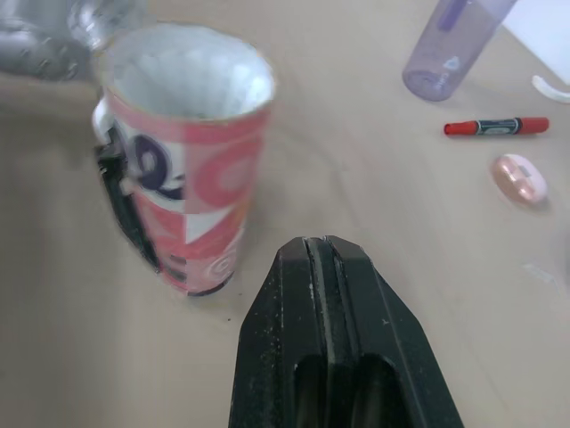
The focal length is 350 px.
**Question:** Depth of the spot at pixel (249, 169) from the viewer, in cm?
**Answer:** Maybe 15.5 cm.

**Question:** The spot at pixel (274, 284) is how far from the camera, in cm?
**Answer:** Depth: 7.1 cm.

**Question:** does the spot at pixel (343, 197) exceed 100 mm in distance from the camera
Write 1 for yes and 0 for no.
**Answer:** 1

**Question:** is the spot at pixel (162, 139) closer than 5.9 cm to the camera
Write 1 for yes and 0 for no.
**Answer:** 0

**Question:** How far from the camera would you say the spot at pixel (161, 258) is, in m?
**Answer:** Its depth is about 0.197 m.

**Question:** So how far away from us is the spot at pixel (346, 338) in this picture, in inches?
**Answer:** Around 2.4 in.

